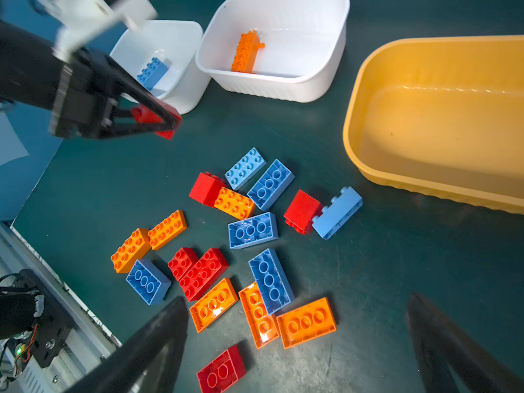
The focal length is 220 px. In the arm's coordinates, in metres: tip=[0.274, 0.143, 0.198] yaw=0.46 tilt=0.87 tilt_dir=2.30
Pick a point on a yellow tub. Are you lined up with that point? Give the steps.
Yellow tub: at (350, 136)
Where the gripper would land if it went straight down: (338, 292)
Offset right in the picture ~ 0.033 m
Offset up in the picture ~ 0.160 m
Picture right, in the arm's axes = (cos(yaw), sin(yaw)) = (cos(0.46), sin(0.46)) = (0.896, 0.444)
Picture up, in the arm's axes = (-sin(yaw), cos(yaw)) = (-0.444, 0.896)
Move = offset right * picture right + offset up * picture up = 0.033 * (0.896, 0.444) + 0.160 * (-0.444, 0.896) = (-0.041, 0.158) m
Target = tip + move = (0.274, 0.143) + (-0.041, 0.158) = (0.233, 0.301) m
Distance to move = sqrt((-0.041)**2 + 0.158**2) = 0.163 m
Lined up (within 0.02 m)? 0.163 >= 0.02, so no
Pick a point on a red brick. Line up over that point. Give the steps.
Red brick: at (152, 117)
Where the gripper would land if it went straight down: (338, 292)
Offset right in the picture ~ -0.178 m
Offset up in the picture ~ 0.170 m
Picture right, in the arm's axes = (cos(yaw), sin(yaw)) = (cos(0.46), sin(0.46)) = (0.896, 0.444)
Picture up, in the arm's axes = (-sin(yaw), cos(yaw)) = (-0.444, 0.896)
Move = offset right * picture right + offset up * picture up = -0.178 * (0.896, 0.444) + 0.170 * (-0.444, 0.896) = (-0.235, 0.073) m
Target = tip + move = (0.274, 0.143) + (-0.235, 0.073) = (0.039, 0.216) m
Distance to move = sqrt((-0.235)**2 + 0.073**2) = 0.246 m
Lined up to begin with (within 0.02 m)? 0.246 >= 0.02, so no
